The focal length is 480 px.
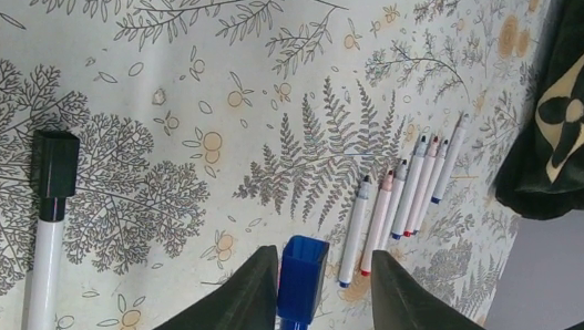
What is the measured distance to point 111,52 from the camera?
197 mm

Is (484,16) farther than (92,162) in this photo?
Yes

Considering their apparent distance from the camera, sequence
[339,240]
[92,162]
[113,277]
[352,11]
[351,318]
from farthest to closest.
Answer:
[351,318], [339,240], [352,11], [113,277], [92,162]

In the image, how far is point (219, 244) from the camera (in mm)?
265

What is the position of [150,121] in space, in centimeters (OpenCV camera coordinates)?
(-6.2, -1.9, 21.6)

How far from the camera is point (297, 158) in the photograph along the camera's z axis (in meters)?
0.289

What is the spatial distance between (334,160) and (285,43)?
0.089 m

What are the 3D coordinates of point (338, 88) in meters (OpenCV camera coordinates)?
(0.029, -0.047, 0.296)

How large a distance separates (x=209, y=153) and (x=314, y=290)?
4.84 inches

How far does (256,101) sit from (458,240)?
0.336 metres

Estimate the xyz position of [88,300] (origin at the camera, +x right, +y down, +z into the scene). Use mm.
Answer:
(-92, 62, 219)

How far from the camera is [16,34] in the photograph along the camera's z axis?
17.4 centimetres

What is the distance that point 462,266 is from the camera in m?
0.533

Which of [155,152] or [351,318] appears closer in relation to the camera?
[155,152]

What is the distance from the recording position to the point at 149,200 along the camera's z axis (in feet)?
0.746

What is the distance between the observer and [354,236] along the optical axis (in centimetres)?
34.9

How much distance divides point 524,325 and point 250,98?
636 mm

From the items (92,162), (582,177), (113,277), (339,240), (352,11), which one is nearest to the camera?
(92,162)

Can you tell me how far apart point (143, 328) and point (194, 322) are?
17.8 cm

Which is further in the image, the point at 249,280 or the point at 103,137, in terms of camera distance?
the point at 103,137

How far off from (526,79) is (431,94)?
197mm

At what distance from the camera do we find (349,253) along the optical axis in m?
0.353

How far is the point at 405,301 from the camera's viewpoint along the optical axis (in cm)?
9.4
